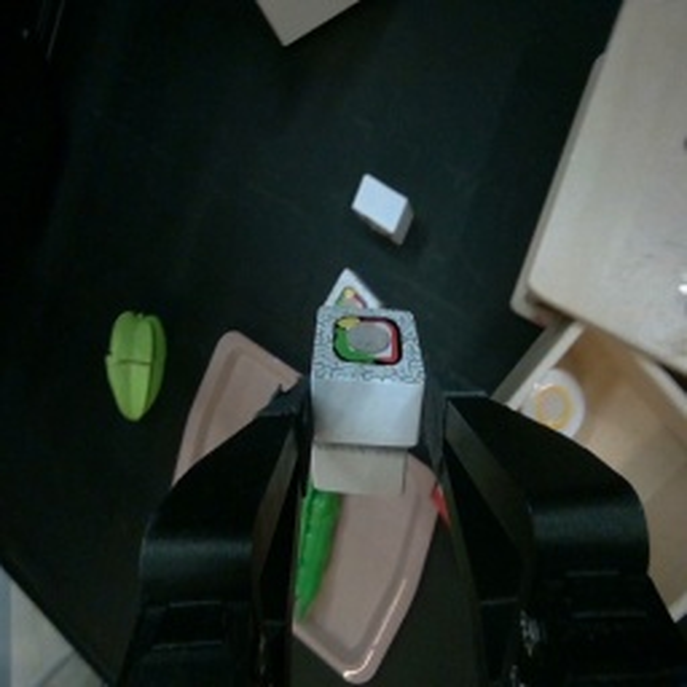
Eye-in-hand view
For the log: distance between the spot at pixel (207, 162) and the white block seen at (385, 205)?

approx. 19.4 cm

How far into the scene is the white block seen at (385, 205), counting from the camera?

approx. 31.1 cm

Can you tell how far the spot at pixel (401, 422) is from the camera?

approx. 13.2 cm

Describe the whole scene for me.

A black gripper holds a white block with a sushi-like picture over a pink tray on a dark surface. A green toy lies on the tray, a lighter green piece sits to the left, and another white block lies farther up. On the right are pale wooden pieces, including an open box or drawer with a round white and yellow item inside.

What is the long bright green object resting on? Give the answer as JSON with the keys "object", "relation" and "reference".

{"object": "long green object", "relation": "on", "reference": "pink tray"}

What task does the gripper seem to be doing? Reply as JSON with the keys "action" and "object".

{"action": "holding or moving", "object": "white block with a sushi-like picture on top"}

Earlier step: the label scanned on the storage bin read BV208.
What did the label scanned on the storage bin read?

It read BV208.

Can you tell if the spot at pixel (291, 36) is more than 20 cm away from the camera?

yes

